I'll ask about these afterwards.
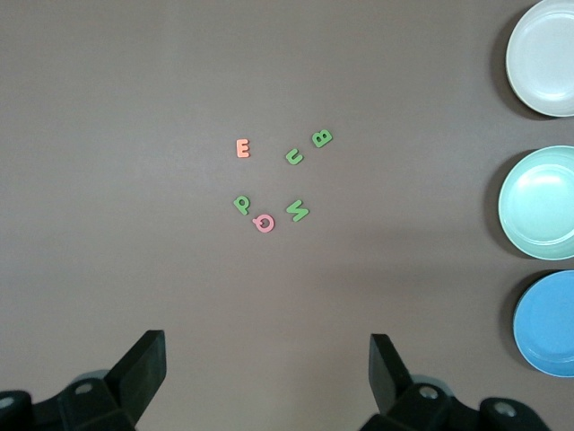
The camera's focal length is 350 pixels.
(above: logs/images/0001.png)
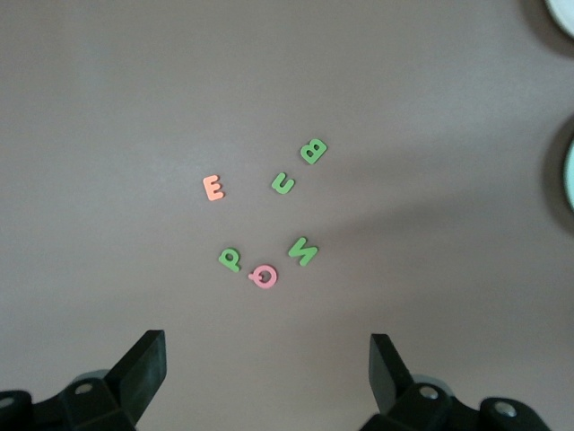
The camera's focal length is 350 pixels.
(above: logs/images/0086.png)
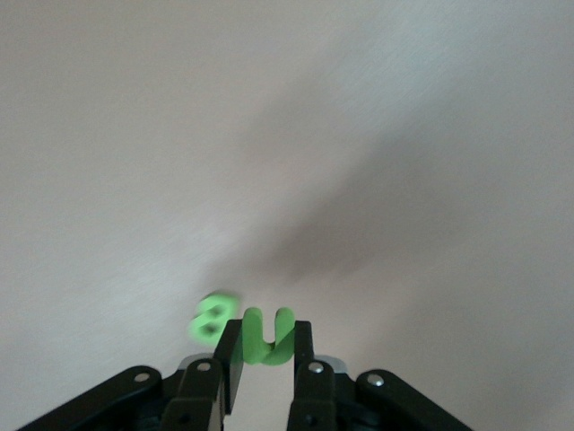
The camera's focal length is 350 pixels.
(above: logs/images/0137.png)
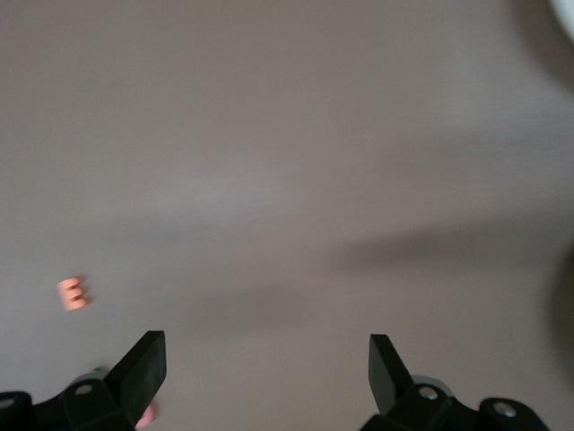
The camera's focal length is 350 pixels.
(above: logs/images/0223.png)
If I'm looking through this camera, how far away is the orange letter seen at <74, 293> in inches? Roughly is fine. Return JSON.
{"estimate_in": 14}
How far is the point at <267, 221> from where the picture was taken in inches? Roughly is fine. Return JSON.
{"estimate_in": 12}
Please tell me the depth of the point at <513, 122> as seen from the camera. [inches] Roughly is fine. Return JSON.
{"estimate_in": 10}
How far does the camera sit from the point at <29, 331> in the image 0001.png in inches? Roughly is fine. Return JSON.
{"estimate_in": 26}
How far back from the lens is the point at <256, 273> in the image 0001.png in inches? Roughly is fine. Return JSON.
{"estimate_in": 25}
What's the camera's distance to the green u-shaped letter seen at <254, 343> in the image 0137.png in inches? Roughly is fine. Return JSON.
{"estimate_in": 6}
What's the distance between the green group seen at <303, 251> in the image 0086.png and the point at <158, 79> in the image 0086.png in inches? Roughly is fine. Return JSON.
{"estimate_in": 12}
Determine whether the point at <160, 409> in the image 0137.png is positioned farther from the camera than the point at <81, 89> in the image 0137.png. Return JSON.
{"estimate": false}
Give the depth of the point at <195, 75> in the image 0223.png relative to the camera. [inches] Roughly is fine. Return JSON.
{"estimate_in": 12}
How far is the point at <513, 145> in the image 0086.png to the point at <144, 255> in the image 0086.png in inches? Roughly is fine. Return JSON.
{"estimate_in": 21}
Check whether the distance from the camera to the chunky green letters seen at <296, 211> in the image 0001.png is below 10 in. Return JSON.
{"estimate": false}
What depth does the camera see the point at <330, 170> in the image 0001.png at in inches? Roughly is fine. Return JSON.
{"estimate_in": 25}
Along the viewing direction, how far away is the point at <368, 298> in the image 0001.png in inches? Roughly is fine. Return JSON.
{"estimate_in": 25}
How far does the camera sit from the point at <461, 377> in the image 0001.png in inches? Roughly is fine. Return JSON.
{"estimate_in": 26}
